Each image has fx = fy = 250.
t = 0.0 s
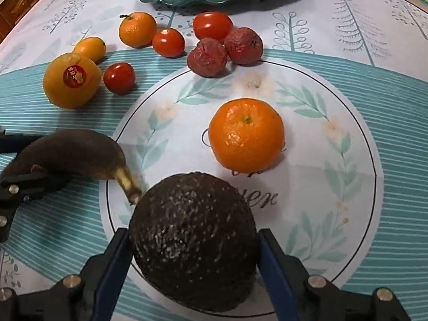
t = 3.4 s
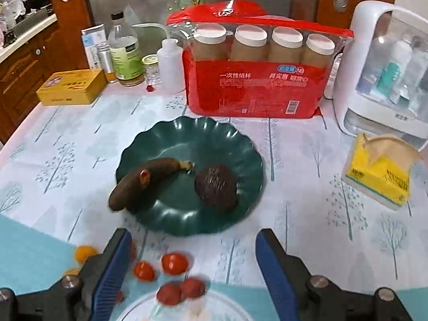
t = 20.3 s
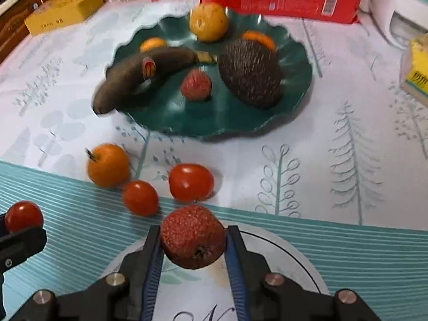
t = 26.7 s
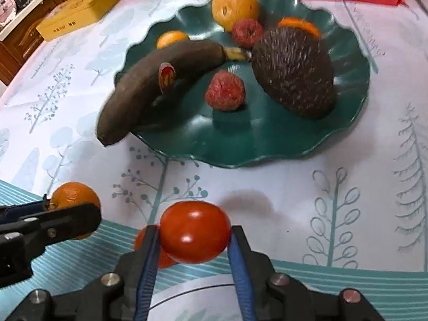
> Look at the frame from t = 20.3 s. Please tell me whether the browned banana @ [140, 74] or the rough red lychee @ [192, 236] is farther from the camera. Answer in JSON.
{"result": "browned banana"}
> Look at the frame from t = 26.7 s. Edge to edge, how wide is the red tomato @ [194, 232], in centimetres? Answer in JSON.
{"result_cm": 3.5}
